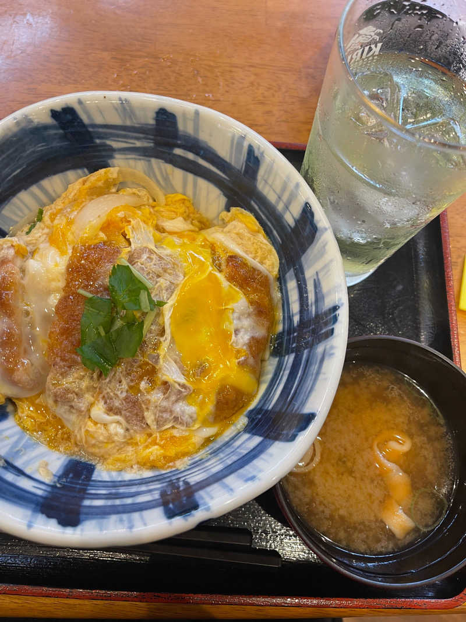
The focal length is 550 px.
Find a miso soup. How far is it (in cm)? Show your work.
Position in the image: (374, 463)
Opposite edges: (354, 549), (399, 372)
Span in the image = sqrt((399 - 354)^2 + (549 - 372)^2) = 183 px
Physical span ≈ 8.3 cm
Depth = focal length * physical span / span in the image = 550 * 8.3 / 183 = 24.9 cm
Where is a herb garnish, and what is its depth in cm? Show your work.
Position in the image: (117, 318)
Opposite edges: (92, 369), (138, 271)
Span in the image = sqrt((138 - 92)^2 + (369 - 271)^2) = 108 px
Physical span ≈ 4.2 cm
Depth = focal length * physical span / span in the image = 550 * 4.2 / 108 = 21.4 cm
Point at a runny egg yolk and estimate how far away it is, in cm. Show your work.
Position in the image: (207, 335)
Opposite edges: (190, 244), (210, 410)
Span in the image = sqrt((210 - 190)^2 + (410 - 244)^2) = 167 px
Physical span ≈ 6.6 cm
Depth = focal length * physical span / span in the image = 550 * 6.6 / 167 = 21.7 cm
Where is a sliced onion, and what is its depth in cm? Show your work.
Position in the image: (101, 211)
Opposite edges: (73, 226), (135, 194)
Span in the image = sqrt((135 - 73)^2 + (226 - 194)^2) = 70 px
Physical span ≈ 3.0 cm
Depth = focal length * physical span / span in the image = 550 * 3.0 / 70 = 23.6 cm
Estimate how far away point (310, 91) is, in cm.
33.3
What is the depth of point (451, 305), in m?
0.277
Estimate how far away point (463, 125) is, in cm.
23.2
